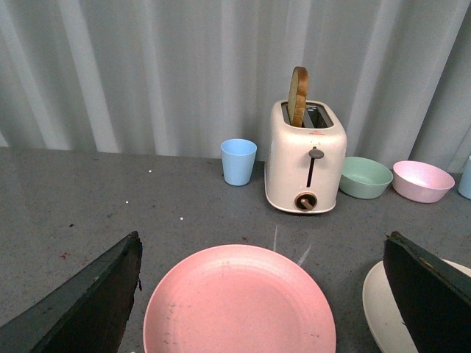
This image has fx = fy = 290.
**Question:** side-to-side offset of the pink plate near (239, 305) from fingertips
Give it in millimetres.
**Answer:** For the pink plate near (239, 305): 3 millimetres to the left.

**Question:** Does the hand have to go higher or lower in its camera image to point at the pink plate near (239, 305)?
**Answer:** Needs to go down.

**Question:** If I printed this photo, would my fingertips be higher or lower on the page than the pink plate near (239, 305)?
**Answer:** The fingertips are higher in the photo.

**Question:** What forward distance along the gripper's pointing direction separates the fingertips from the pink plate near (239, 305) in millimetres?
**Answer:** 181 millimetres.

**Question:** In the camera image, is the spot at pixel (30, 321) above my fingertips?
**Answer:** No.

